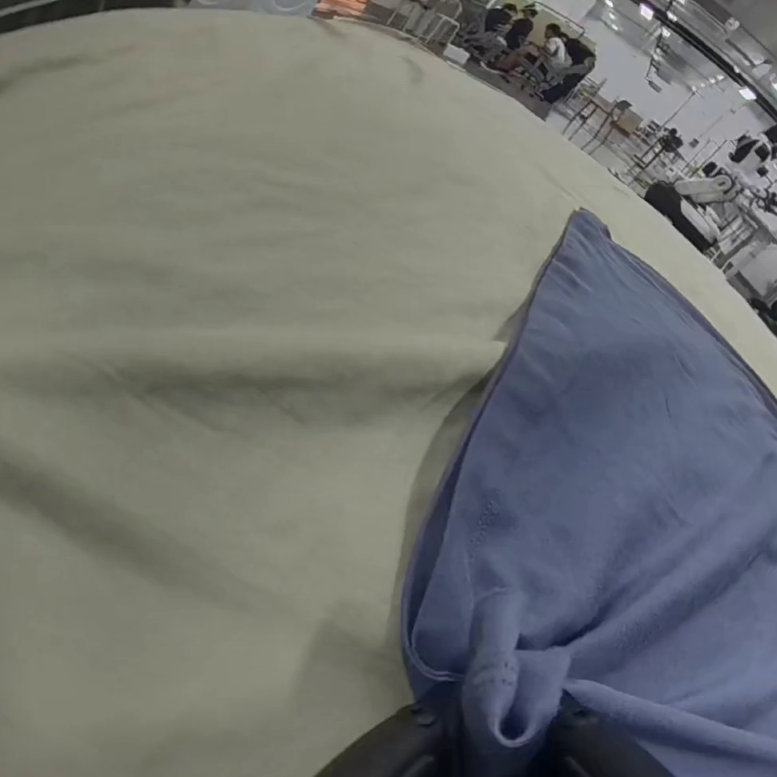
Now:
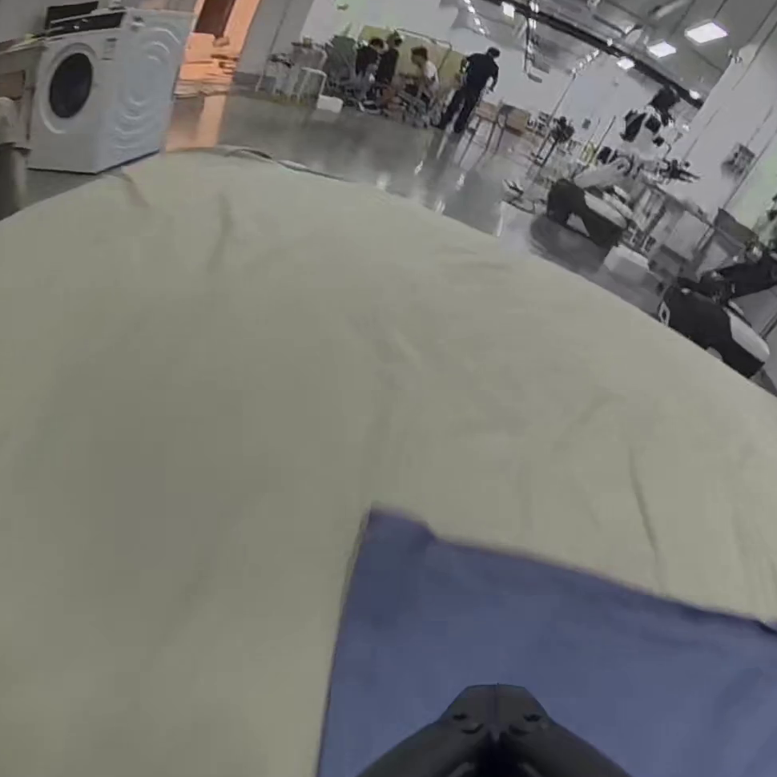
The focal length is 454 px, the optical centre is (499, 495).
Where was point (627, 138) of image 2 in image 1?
[735, 159]
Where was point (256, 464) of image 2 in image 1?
[464, 167]
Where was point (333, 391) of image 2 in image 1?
[514, 171]
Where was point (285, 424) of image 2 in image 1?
[483, 164]
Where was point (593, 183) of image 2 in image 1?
[692, 193]
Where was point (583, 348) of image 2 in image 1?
[683, 262]
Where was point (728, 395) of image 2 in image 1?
out of view
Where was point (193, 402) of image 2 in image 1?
[413, 125]
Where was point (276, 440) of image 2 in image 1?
[477, 167]
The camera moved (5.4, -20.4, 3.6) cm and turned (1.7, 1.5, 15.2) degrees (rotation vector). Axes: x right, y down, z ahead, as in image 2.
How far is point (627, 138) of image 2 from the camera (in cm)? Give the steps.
Same point in image 1: (735, 159)
Lens distortion: too large to triangulate
Estimated depth ≈ 286.4 cm
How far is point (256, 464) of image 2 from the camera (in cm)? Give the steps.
Same point in image 1: (464, 167)
Lens distortion: too large to triangulate
Estimated depth ≈ 25.6 cm
